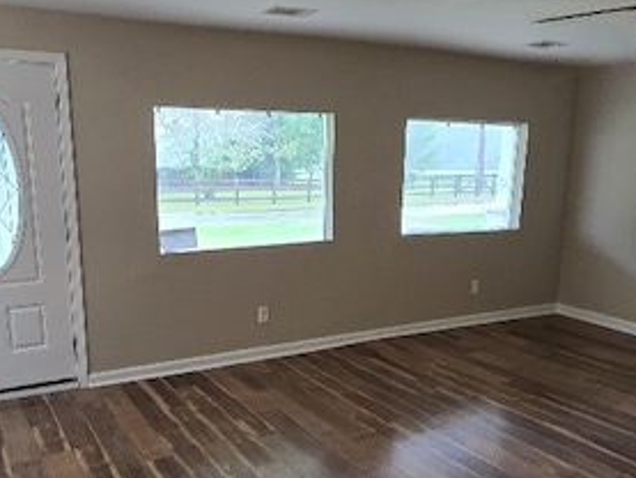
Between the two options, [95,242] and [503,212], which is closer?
[95,242]

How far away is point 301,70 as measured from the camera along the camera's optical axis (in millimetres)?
4641

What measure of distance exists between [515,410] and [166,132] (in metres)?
2.97

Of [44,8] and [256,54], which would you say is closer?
[44,8]

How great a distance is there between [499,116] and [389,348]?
237 cm

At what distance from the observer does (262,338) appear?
471cm

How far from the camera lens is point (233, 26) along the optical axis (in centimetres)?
423

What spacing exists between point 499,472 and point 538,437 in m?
0.53

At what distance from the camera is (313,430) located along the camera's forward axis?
343cm

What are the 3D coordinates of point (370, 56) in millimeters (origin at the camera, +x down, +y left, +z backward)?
(-1401, -382, -4977)

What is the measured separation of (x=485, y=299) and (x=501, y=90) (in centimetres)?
194

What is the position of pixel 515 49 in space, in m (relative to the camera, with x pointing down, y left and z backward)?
(-1.48, -1.55, -5.21)

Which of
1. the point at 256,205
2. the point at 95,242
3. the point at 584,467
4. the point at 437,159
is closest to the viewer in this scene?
the point at 584,467

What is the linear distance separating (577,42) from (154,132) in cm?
321

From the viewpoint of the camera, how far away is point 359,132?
4.99 meters

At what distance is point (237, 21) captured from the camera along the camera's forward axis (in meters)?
4.08

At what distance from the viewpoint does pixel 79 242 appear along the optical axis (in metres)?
3.86

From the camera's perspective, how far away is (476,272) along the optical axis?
5908 millimetres

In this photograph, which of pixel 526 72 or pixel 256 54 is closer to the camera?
pixel 256 54

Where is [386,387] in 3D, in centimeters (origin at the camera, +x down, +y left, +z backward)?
(106, -46, -419)

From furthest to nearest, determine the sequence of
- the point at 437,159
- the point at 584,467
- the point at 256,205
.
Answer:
the point at 437,159 → the point at 256,205 → the point at 584,467

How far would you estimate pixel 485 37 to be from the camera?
4.72 meters

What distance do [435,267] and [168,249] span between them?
2.54 m
